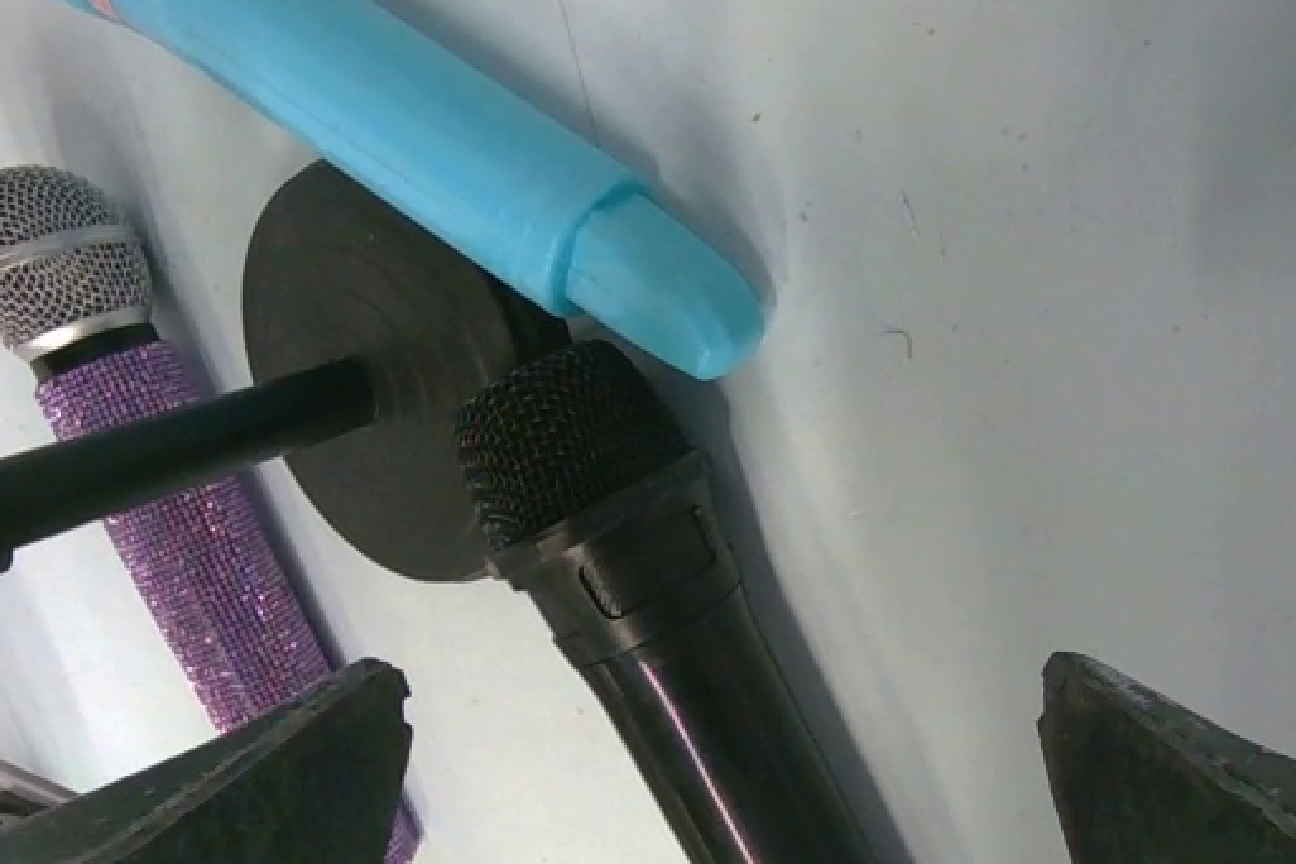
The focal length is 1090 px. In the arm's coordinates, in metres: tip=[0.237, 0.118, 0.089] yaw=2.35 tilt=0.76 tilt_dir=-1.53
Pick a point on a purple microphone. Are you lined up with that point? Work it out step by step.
Purple microphone: at (44, 246)
Going straight down, the gripper lands at: (957, 515)
Offset right in the picture ≈ -0.258 m
Offset up in the picture ≈ 0.035 m
Picture right, in the arm's axes = (cos(yaw), sin(yaw)) = (cos(2.35), sin(2.35)) = (-0.703, 0.711)
Picture up, in the arm's axes = (-sin(yaw), cos(yaw)) = (-0.711, -0.703)
Move = offset right × picture right + offset up × picture up = -0.258 × (-0.703, 0.711) + 0.035 × (-0.711, -0.703) = (0.156, -0.208) m
Goal = tip + move = (0.237, 0.118) + (0.156, -0.208) = (0.393, -0.090) m
Distance to move = √(0.156² + (-0.208)²) = 0.260 m
Lined up (within 0.02 m)? 0.260 ≥ 0.02, so no
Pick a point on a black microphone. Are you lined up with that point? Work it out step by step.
Black microphone: at (587, 473)
Going straight down, the gripper lands at: (957, 515)
Offset right in the picture ≈ -0.058 m
Offset up in the picture ≈ 0.008 m
Picture right, in the arm's axes = (cos(yaw), sin(yaw)) = (cos(2.35), sin(2.35)) = (-0.703, 0.711)
Picture up, in the arm's axes = (-sin(yaw), cos(yaw)) = (-0.711, -0.703)
Move = offset right × picture right + offset up × picture up = -0.058 × (-0.703, 0.711) + 0.008 × (-0.711, -0.703) = (0.035, -0.047) m
Goal = tip + move = (0.237, 0.118) + (0.035, -0.047) = (0.272, 0.071) m
Distance to move = √(0.035² + (-0.047)²) = 0.059 m
Lined up (within 0.02 m)? 0.059 ≥ 0.02, so no
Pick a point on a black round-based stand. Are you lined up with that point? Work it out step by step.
Black round-based stand: at (357, 289)
Going straight down, the gripper lands at: (957, 515)
Offset right in the picture ≈ -0.143 m
Offset up in the picture ≈ 0.032 m
Picture right, in the arm's axes = (cos(yaw), sin(yaw)) = (cos(2.35), sin(2.35)) = (-0.703, 0.711)
Picture up, in the arm's axes = (-sin(yaw), cos(yaw)) = (-0.711, -0.703)
Move = offset right × picture right + offset up × picture up = -0.143 × (-0.703, 0.711) + 0.032 × (-0.711, -0.703) = (0.078, -0.124) m
Goal = tip + move = (0.237, 0.118) + (0.078, -0.124) = (0.315, -0.006) m
Distance to move = √(0.078² + (-0.124)²) = 0.146 m
Lined up (within 0.02 m)? 0.146 ≥ 0.02, so no
